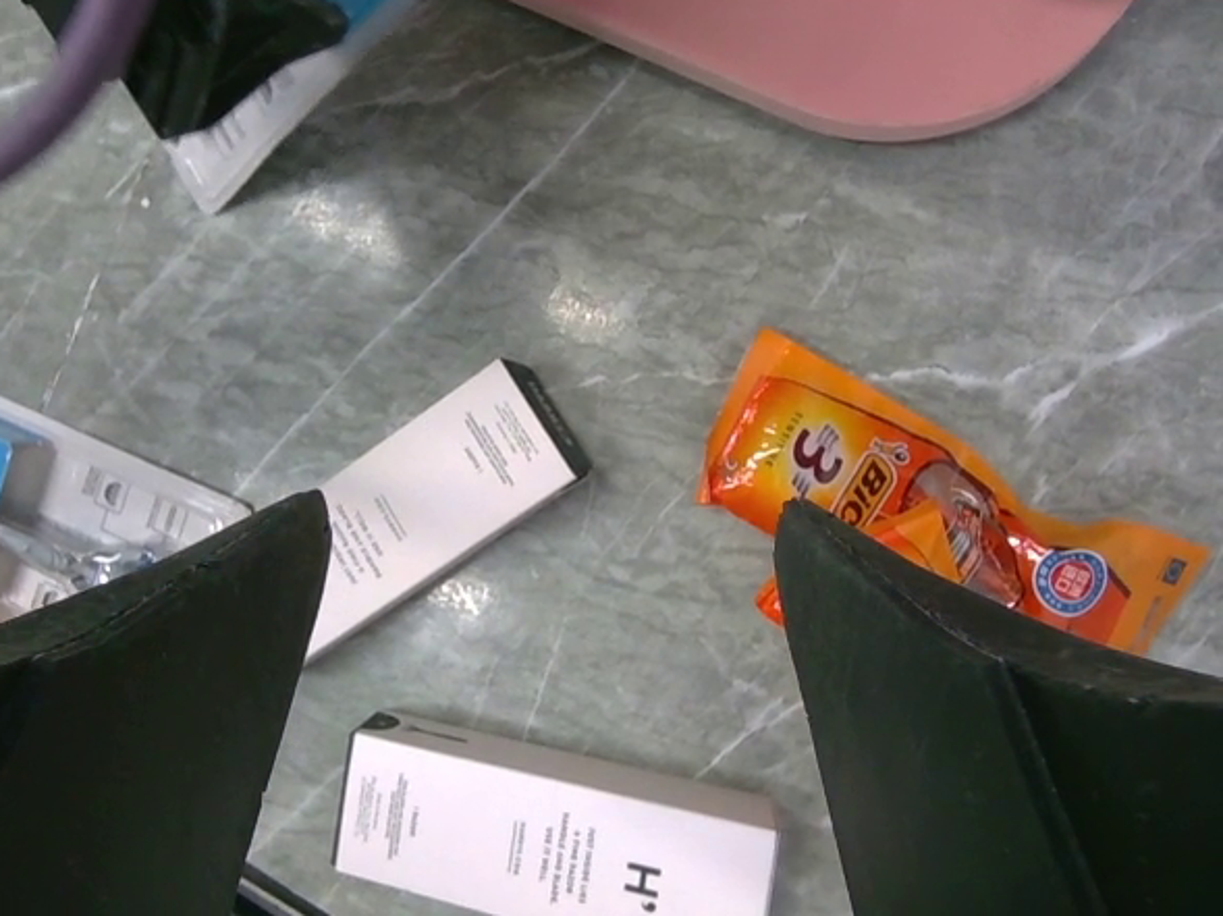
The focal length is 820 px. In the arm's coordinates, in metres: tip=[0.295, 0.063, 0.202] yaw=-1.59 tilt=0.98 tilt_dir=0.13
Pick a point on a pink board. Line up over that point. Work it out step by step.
Pink board: at (856, 28)
Spot straight below the gripper: (666, 498)
Offset right in the picture ~ 0.076 m
Offset up in the picture ~ 0.176 m
Picture right, in the arm's axes = (cos(yaw), sin(yaw)) = (cos(-1.59), sin(-1.59)) = (-0.019, -1.000)
Picture up, in the arm's axes = (-sin(yaw), cos(yaw)) = (1.000, -0.019)
Move = offset right * picture right + offset up * picture up = 0.076 * (-0.019, -1.000) + 0.176 * (1.000, -0.019) = (0.175, -0.079) m
Goal = tip + move = (0.295, 0.063) + (0.175, -0.079) = (0.470, -0.016) m
Distance to move = sqrt(0.175**2 + (-0.079)**2) = 0.192 m
Already lined up (within 0.02 m)? 0.192 >= 0.02, so no
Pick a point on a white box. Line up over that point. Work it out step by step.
White box: at (441, 489)
Spot straight below the gripper: (666, 498)
Offset right in the picture ~ -0.085 m
Offset up in the picture ~ 0.003 m
Picture right, in the arm's axes = (cos(yaw), sin(yaw)) = (cos(-1.59), sin(-1.59)) = (-0.019, -1.000)
Picture up, in the arm's axes = (-sin(yaw), cos(yaw)) = (1.000, -0.019)
Move = offset right * picture right + offset up * picture up = -0.085 * (-0.019, -1.000) + 0.003 * (1.000, -0.019) = (0.005, 0.085) m
Goal = tip + move = (0.295, 0.063) + (0.005, 0.085) = (0.300, 0.148) m
Distance to move = sqrt(0.005**2 + 0.085**2) = 0.085 m
Already lined up (within 0.02 m)? 0.085 >= 0.02, so no
